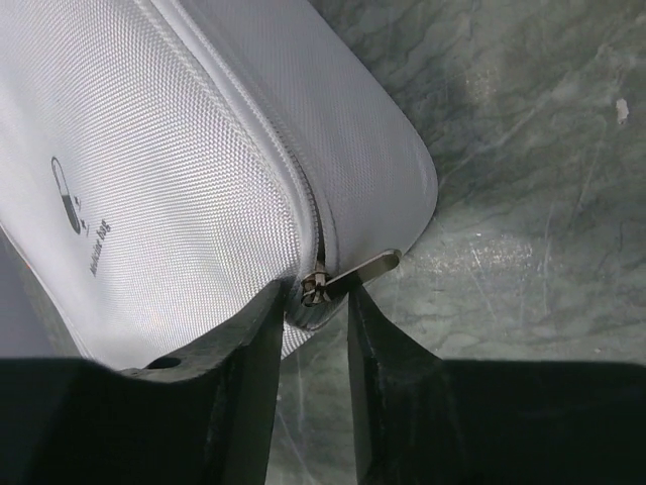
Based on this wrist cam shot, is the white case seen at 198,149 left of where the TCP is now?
Yes

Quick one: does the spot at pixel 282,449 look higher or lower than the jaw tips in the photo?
Lower

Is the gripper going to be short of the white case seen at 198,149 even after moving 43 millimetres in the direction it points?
No

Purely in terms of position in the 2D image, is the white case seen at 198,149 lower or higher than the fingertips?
Higher

